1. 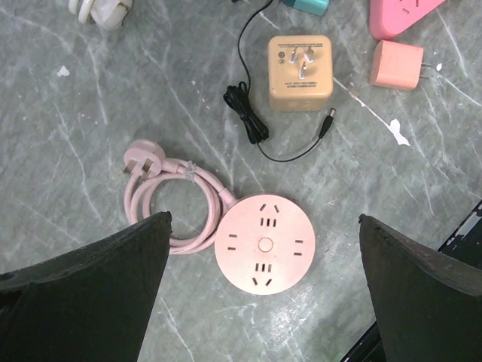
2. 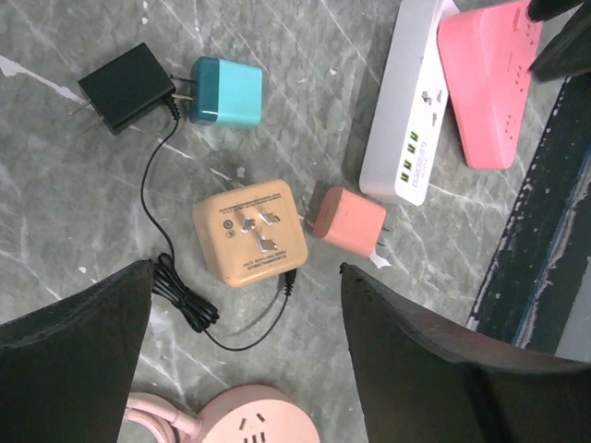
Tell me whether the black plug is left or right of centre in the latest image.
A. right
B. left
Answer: B
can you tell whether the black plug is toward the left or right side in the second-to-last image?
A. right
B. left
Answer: A
